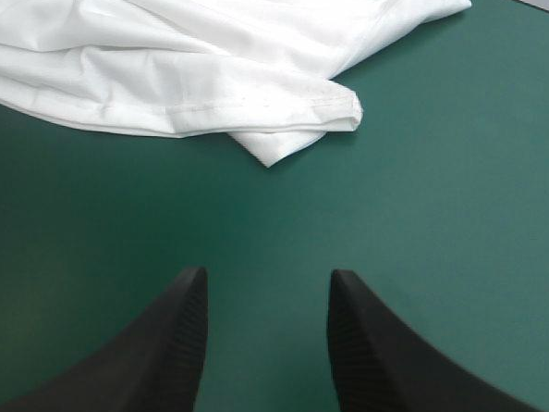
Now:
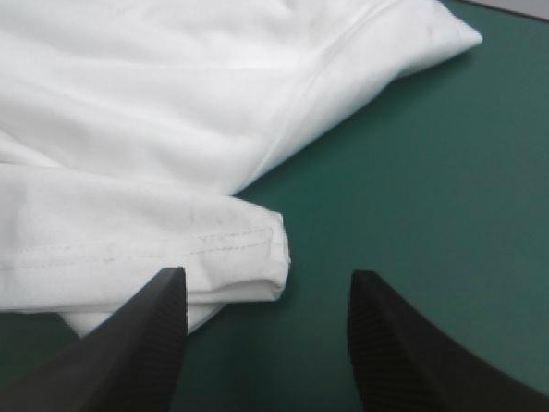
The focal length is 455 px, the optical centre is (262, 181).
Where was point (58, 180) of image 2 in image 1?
[236, 62]
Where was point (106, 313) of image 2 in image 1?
[265, 132]
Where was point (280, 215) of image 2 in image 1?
[355, 91]
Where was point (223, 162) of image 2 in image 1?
[325, 61]
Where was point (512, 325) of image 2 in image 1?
[472, 148]
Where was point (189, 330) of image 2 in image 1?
[307, 145]
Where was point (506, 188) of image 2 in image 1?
[477, 85]
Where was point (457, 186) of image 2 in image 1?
[452, 83]
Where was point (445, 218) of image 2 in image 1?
[443, 99]
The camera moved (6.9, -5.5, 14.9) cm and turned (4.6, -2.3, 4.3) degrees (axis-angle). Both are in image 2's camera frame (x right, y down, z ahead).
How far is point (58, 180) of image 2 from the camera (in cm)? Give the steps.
Match in image 1: (236, 62)
Lens distortion: small
With the camera's turn undone = (236, 62) rotated by (-4.6, 2.3, -4.3) degrees = (247, 102)
Disparity in x = 247 - 58 = 189 px
Pixels from centre = 247 - 262 = -15 px
Depth = (focal length * move right - pixels from centre * move ahead) / disparity = (455 * 6.9 - (-15) * 14.9) / 189 = (3139.5 - (-223.5)) / 189 = 3363 / 189 = 17.8 cm
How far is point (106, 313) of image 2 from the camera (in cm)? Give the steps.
Match in image 1: (265, 132)
Lens distortion: small
With the camera's turn undone = (265, 132) rotated by (-4.6, 2.3, -4.3) degrees = (281, 168)
Disparity in x = 281 - 106 = 175 px
Pixels from centre = 281 - 262 = 19 px
Depth = (focal length * move right - pixels from centre * move ahead) / disparity = (455 * 6.9 - 19 * 14.9) / 175 = (3139.5 - 283.1) / 175 = 2856.4 / 175 = 16.3 cm
